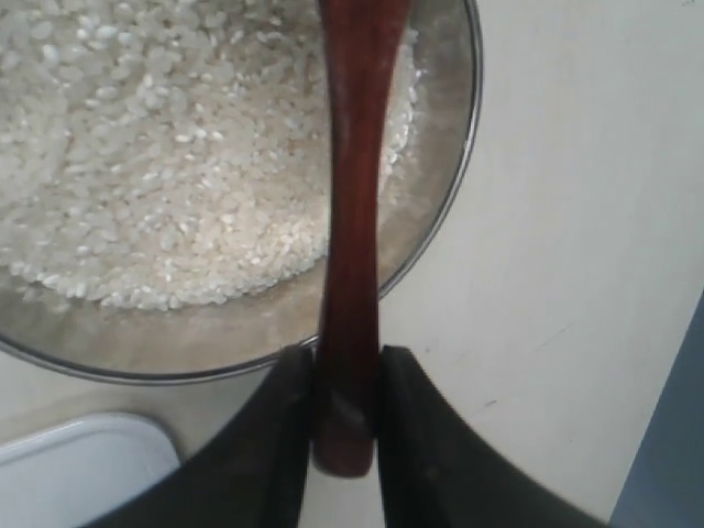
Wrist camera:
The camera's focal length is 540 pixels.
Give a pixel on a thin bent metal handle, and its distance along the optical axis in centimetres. I don't see a thin bent metal handle.
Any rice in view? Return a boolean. True
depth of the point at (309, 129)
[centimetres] 16.1 centimetres.
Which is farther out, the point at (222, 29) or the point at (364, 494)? The point at (364, 494).
